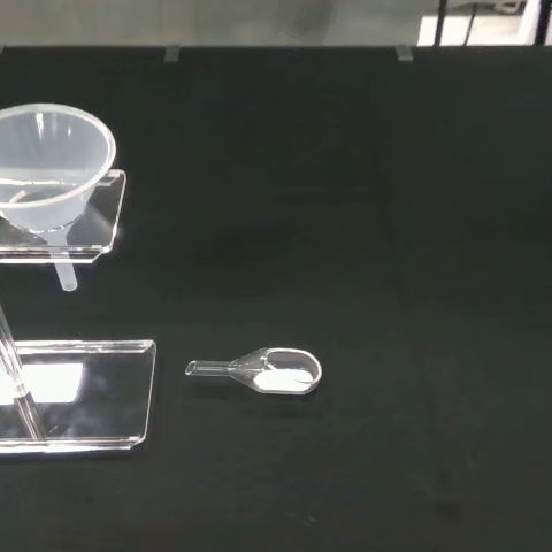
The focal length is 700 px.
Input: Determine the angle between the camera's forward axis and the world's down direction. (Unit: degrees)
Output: approximately 45°
